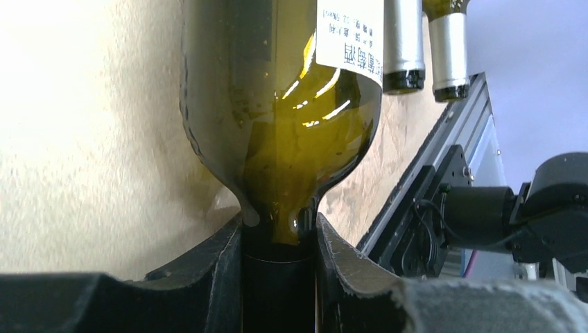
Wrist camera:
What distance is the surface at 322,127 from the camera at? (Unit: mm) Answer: Roughly 92 mm
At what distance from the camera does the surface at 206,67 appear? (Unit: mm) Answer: Roughly 89 mm
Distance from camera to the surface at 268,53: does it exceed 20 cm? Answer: Nope
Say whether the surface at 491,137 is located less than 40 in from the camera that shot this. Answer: Yep
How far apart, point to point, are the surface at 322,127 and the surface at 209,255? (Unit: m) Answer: Roughly 0.051 m
